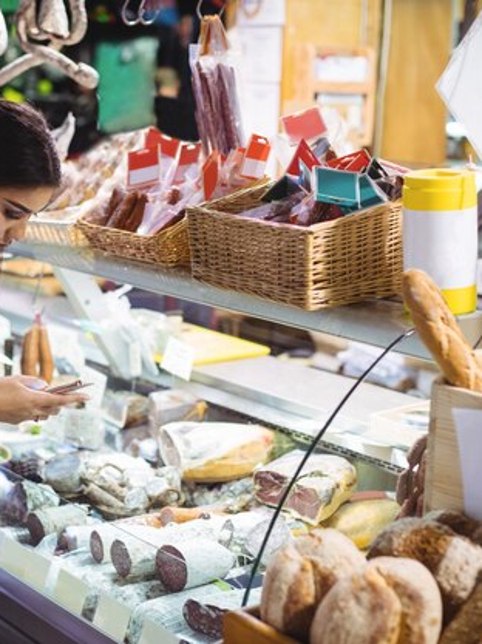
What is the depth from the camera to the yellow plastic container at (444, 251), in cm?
197.3
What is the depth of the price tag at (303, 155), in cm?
241.6
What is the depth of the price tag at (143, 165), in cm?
291.2
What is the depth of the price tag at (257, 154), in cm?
261.3
